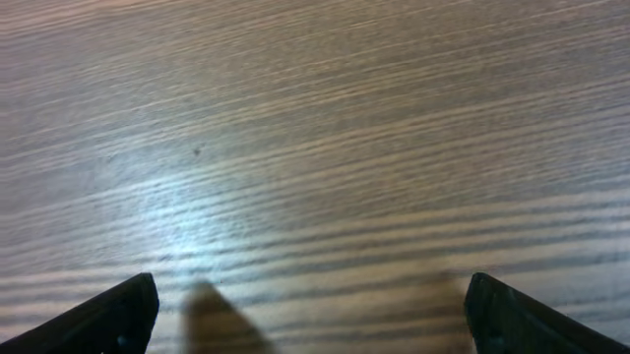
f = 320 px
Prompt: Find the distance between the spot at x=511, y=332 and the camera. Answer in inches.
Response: 3 in, roughly.

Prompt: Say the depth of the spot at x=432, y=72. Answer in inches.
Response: It's roughly 5 in from the lens.

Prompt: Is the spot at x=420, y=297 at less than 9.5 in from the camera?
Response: yes

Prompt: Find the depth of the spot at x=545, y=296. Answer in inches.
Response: Around 4 in.

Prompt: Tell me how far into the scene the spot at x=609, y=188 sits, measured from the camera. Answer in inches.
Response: It's 4 in away.

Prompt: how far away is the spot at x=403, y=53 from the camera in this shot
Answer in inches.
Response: 5 in from the camera.

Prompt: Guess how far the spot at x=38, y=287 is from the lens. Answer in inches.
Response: Its depth is about 5 in.

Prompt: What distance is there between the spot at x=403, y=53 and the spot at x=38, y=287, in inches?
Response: Somewhere around 7 in.

